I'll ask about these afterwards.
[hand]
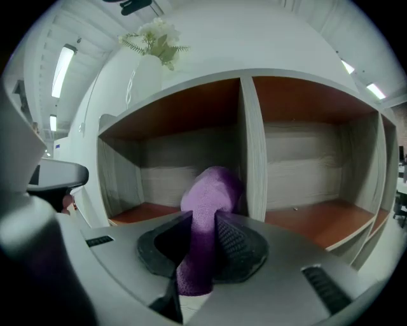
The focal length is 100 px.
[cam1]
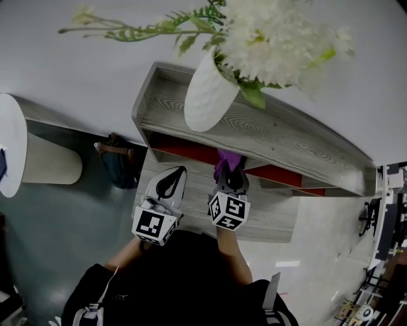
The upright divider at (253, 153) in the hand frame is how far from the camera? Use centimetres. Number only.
7.5
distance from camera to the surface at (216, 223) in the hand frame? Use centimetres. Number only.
9.7
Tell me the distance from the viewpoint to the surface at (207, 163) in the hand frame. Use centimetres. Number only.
22.3
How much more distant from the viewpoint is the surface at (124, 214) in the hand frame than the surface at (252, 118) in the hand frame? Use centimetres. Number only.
11.7
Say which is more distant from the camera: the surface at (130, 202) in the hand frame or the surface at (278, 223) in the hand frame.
surface at (130, 202) in the hand frame
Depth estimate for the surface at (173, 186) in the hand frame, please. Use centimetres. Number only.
24.9
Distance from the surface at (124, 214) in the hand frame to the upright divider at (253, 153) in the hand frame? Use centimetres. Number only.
31.0
